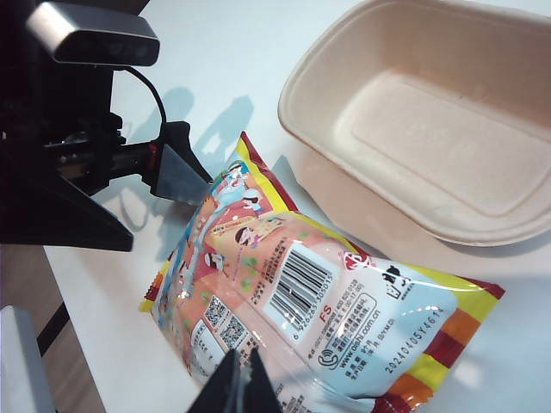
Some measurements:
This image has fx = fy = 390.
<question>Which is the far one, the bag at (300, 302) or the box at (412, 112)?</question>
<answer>box</answer>
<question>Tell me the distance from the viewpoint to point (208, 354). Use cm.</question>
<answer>18.0</answer>
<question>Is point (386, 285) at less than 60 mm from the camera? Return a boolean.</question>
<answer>false</answer>
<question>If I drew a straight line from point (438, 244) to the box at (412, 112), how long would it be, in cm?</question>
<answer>9.2</answer>
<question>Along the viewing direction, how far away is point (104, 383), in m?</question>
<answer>0.305</answer>
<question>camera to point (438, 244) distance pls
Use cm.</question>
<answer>20.8</answer>
